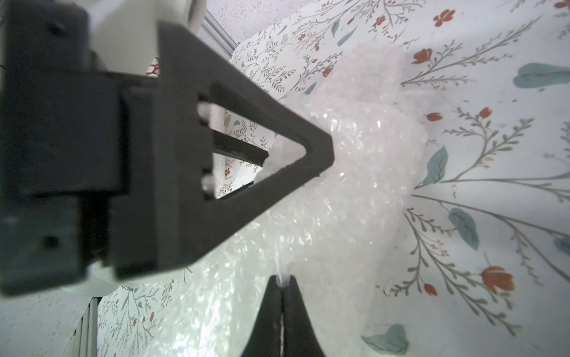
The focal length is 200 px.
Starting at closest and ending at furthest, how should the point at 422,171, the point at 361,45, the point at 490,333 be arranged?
the point at 490,333 < the point at 422,171 < the point at 361,45

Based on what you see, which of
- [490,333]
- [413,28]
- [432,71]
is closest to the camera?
[490,333]

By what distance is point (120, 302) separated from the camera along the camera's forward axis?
0.385 meters

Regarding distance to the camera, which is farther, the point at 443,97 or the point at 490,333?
the point at 443,97

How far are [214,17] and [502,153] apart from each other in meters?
0.673

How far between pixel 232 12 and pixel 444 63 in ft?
1.741

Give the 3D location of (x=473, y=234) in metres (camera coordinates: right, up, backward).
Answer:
(0.110, -0.032, -0.115)

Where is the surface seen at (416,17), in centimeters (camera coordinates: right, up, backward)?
(13.7, 14.9, -20.2)

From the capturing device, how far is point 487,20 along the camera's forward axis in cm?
15.7

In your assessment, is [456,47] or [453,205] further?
[456,47]

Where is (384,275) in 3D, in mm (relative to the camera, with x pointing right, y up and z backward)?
(69, -63, -134)

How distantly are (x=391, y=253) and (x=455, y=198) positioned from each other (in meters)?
0.052

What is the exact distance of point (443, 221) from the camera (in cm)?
12.6

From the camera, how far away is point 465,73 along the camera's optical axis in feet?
0.500

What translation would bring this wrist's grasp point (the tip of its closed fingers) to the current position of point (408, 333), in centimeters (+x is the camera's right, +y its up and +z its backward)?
(7.3, -3.5, -2.0)

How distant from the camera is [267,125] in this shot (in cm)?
7.8

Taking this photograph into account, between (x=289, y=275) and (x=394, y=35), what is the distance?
24.7 centimetres

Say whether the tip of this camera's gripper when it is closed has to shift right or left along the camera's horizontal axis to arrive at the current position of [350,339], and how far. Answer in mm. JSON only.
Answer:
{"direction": "right", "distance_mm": 43}

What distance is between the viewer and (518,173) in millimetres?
113

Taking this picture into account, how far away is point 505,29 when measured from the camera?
146 mm

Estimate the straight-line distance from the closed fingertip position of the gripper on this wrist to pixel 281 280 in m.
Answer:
0.009

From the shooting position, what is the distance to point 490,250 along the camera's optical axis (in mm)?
108

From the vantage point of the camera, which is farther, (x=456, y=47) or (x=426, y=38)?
(x=426, y=38)

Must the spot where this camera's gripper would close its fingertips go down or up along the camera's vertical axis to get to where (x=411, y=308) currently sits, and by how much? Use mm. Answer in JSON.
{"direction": "down", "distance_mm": 24}

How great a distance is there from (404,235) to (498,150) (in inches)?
2.89

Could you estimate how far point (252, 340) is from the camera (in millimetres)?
60

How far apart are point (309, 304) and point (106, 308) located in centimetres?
52.2
